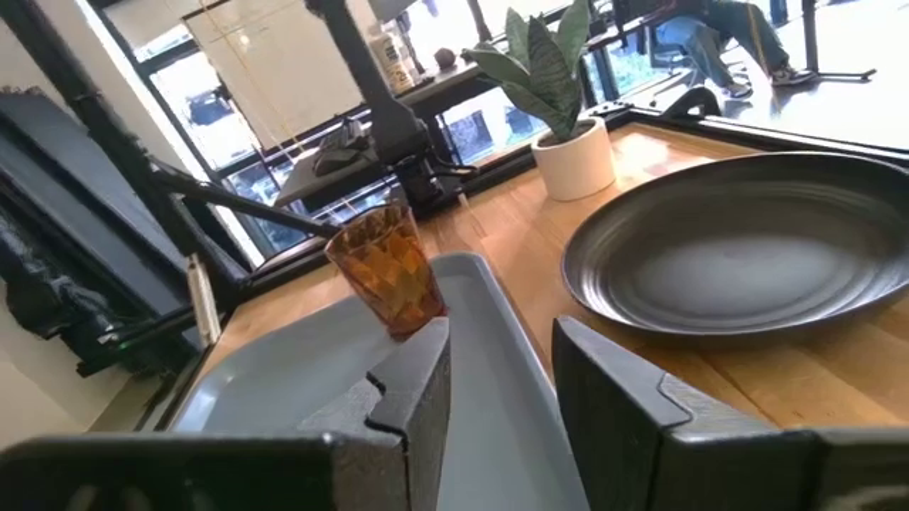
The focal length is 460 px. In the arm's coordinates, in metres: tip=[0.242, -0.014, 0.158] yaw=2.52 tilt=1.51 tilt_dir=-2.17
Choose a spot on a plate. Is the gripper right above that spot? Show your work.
Plate: at (739, 263)
Where the gripper would land: below the image
Offset right in the image ≈ 0.160 m
Offset up in the image ≈ 0.241 m
Image right, in the arm's axes = (cos(yaw), sin(yaw)) = (cos(2.52), sin(2.52)) = (-0.813, 0.582)
Image up, in the arm's axes = (-sin(yaw), cos(yaw)) = (-0.582, -0.813)
Move = offset right · image right + offset up · image up = 0.160 · (-0.813, 0.582) + 0.241 · (-0.582, -0.813) = (-0.270, -0.103) m
New position = tip + move = (0.242, -0.014) + (-0.270, -0.103) = (-0.028, -0.117) m
Distance to move = √((-0.270)² + (-0.103)²) = 0.289 m
Lined up (within 0.02 m)? 0.289 ≥ 0.02, so no
